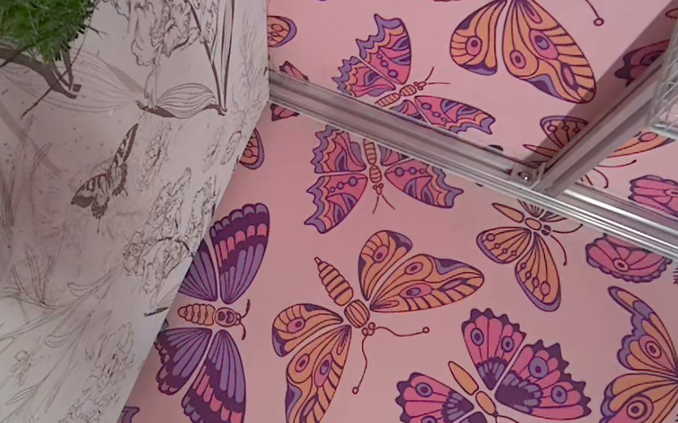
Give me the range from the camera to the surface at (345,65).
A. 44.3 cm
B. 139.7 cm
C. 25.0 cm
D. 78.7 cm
D.
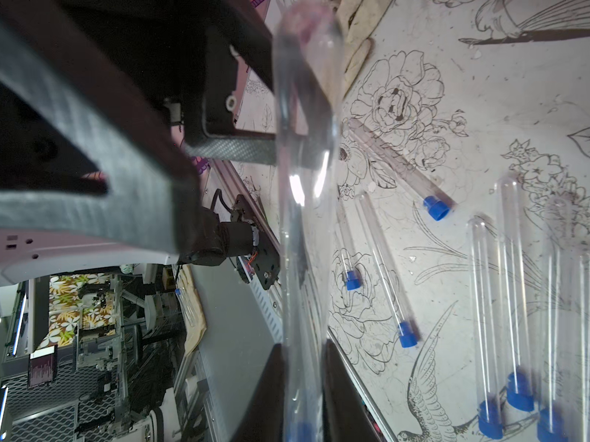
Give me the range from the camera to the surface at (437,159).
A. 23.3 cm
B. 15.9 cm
A.
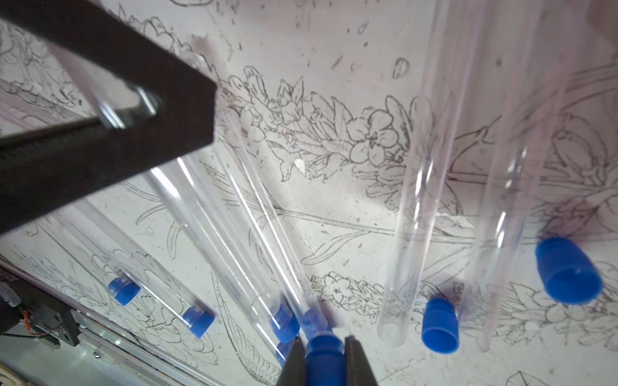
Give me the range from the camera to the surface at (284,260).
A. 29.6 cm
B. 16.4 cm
B.
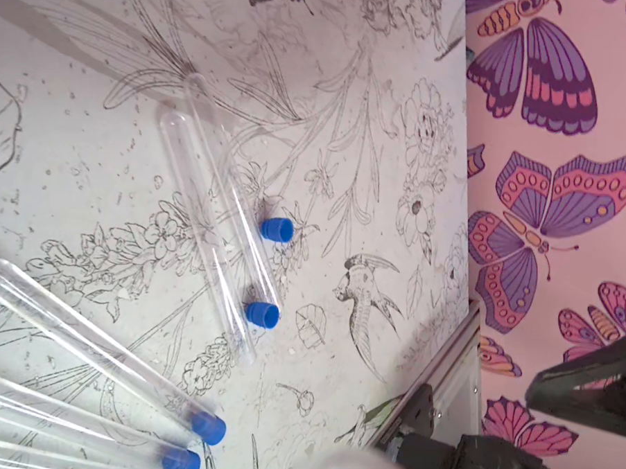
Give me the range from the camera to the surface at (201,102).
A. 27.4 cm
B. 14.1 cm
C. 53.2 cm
A.
